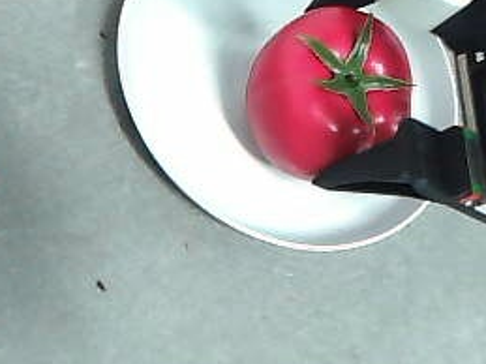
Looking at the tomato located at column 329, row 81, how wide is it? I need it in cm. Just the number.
7.8
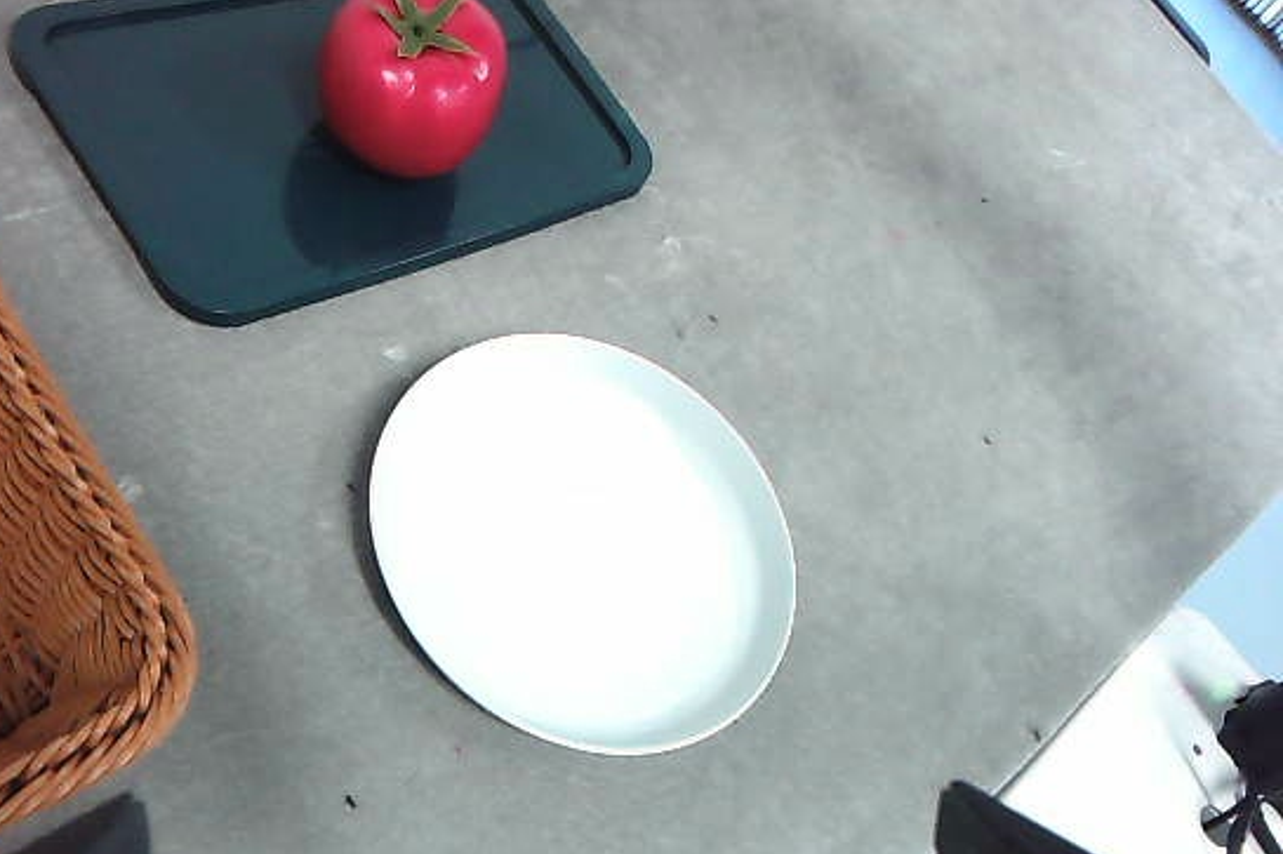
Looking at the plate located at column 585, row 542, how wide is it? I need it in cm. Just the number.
18.8
